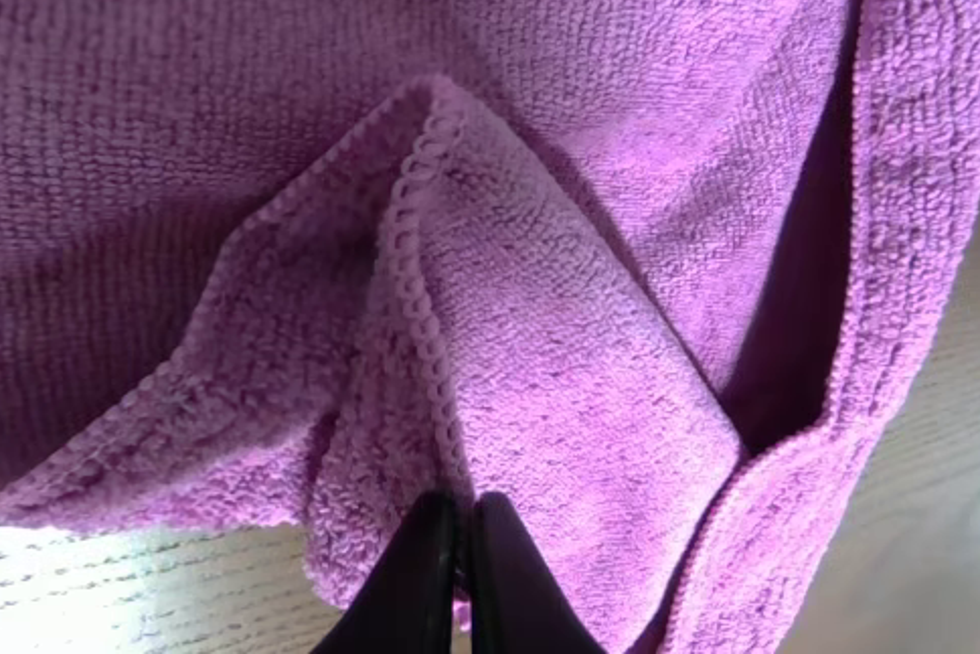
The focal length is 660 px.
How far would the fingers have to move in a straight line to touch the purple cloth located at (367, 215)? A rough figure will do. 5 centimetres
